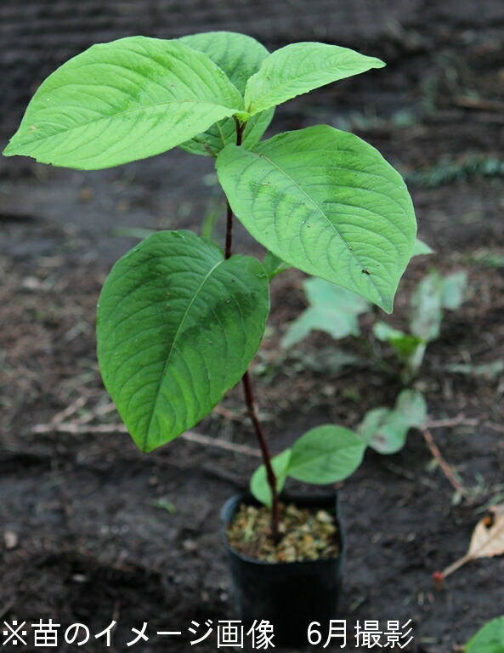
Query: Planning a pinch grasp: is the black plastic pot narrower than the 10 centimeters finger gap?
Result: yes
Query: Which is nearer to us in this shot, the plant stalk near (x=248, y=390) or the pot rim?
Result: plant stalk
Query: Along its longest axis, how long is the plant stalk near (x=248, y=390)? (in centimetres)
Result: 30.1
